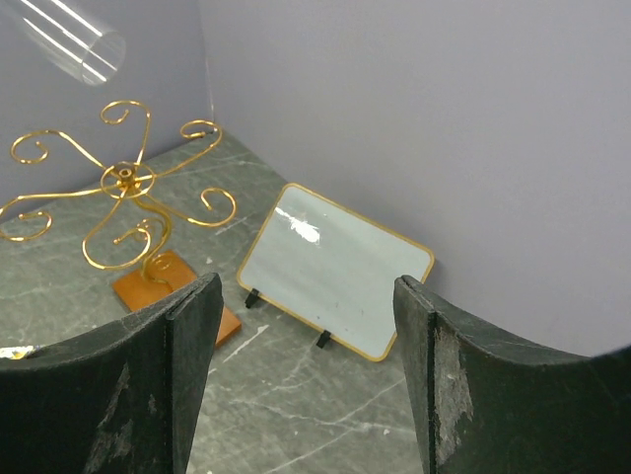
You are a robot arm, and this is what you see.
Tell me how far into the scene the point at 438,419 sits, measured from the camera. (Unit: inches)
Roughly 3.8 in from the viewpoint.
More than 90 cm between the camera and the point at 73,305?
no
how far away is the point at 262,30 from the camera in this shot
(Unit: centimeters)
Its depth is about 71.9 cm.
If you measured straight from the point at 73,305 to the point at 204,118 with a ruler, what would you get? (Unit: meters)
It comes to 0.556 m.
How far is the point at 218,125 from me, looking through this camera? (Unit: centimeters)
The camera is 100.3 cm from the point at 218,125.
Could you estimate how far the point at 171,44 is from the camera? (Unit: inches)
Roughly 32.0 in from the viewpoint.
